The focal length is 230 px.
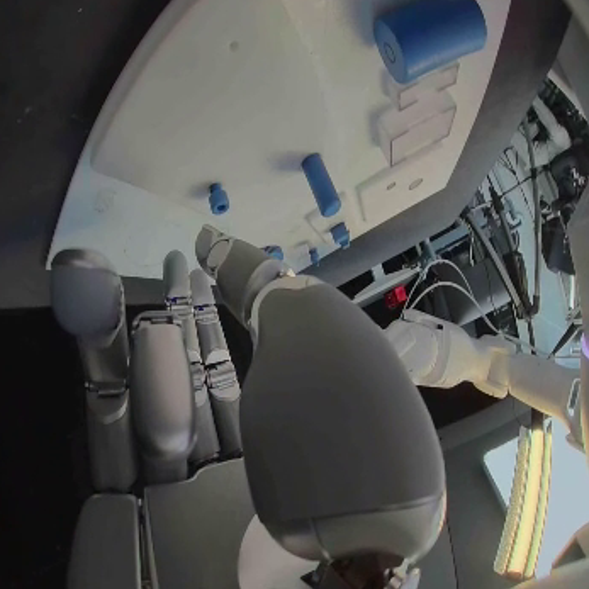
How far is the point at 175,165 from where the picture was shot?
0.118m

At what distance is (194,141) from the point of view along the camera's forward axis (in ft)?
0.368

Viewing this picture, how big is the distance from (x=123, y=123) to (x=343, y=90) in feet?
0.436

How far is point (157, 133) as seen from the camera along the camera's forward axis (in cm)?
9.3

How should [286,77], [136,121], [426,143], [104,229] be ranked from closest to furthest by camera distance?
[136,121] < [286,77] < [104,229] < [426,143]

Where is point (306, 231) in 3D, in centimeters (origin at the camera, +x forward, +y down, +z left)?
(30.3, -6.7, -1.7)

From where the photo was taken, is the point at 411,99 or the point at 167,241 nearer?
the point at 411,99

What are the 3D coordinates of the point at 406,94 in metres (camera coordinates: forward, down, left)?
(0.134, -0.115, -0.083)

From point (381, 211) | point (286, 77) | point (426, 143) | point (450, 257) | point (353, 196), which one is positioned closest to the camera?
point (286, 77)

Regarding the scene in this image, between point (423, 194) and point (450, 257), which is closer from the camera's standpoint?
point (423, 194)

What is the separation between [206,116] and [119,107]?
4.5cm

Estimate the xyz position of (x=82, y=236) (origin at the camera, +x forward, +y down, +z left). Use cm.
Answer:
(12.3, -4.1, 15.9)

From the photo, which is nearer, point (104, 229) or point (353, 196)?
point (104, 229)

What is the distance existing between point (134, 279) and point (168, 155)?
16.6 centimetres

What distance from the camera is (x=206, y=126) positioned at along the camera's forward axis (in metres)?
0.108

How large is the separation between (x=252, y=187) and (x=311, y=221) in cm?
11.0

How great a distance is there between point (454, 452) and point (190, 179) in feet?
10.685

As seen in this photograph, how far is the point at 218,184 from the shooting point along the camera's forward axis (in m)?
0.148

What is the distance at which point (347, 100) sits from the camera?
14.1cm

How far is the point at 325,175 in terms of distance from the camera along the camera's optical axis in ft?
0.518

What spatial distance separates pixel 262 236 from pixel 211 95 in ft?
0.555

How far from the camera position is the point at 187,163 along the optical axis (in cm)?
12.2

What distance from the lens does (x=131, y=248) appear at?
170 millimetres
